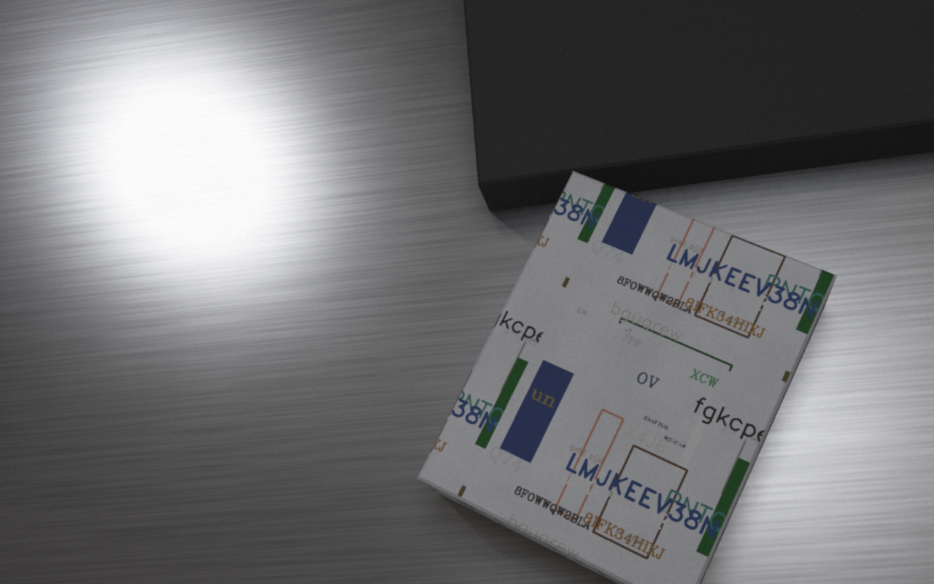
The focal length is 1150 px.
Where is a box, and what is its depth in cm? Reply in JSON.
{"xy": [628, 386], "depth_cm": 30.3}
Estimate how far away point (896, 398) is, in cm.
31.9
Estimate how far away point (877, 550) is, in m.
0.308
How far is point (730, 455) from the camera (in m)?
0.293
